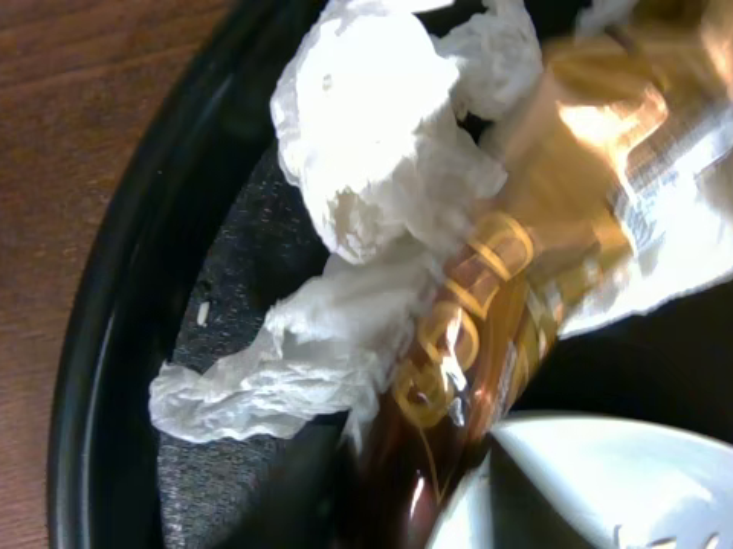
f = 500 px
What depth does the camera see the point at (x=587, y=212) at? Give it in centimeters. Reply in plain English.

The point at (x=587, y=212) is at a depth of 8.1 centimeters.

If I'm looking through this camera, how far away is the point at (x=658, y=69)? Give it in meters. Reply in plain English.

The point at (x=658, y=69) lies at roughly 0.078 meters from the camera.

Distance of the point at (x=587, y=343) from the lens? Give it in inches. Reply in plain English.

Seen from the camera, the point at (x=587, y=343) lies at a depth of 4.8 inches.

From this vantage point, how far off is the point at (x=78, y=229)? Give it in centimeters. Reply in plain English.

Seen from the camera, the point at (x=78, y=229) lies at a depth of 13.1 centimeters.

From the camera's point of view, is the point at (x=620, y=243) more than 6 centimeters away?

Yes

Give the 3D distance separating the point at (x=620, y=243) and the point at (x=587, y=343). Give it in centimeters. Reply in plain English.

As the crow flies, the point at (x=620, y=243) to the point at (x=587, y=343) is 4.6 centimeters.

